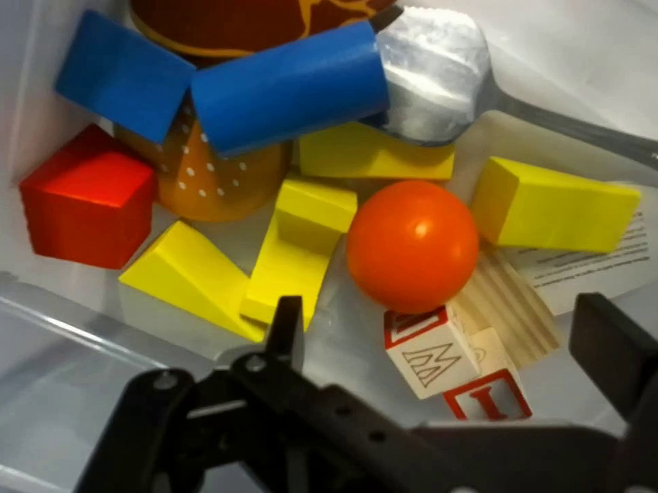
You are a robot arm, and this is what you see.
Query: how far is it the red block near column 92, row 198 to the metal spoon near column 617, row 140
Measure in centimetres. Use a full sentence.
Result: The estimated distance from the metal spoon near column 617, row 140 to the red block near column 92, row 198 is 19.4 centimetres.
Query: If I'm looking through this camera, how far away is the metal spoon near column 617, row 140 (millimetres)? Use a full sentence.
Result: Seen from the camera, the metal spoon near column 617, row 140 lies at a depth of 191 millimetres.
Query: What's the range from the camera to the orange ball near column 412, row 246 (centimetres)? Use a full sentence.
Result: The orange ball near column 412, row 246 appears at a camera distance of 17.9 centimetres.
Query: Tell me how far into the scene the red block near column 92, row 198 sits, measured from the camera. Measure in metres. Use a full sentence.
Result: In this image, the depth of the red block near column 92, row 198 is roughly 0.172 metres.
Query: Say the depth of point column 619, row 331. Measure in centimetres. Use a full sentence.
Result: Seen from the camera, point column 619, row 331 lies at a depth of 12.9 centimetres.
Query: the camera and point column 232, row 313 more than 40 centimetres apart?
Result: Nope.
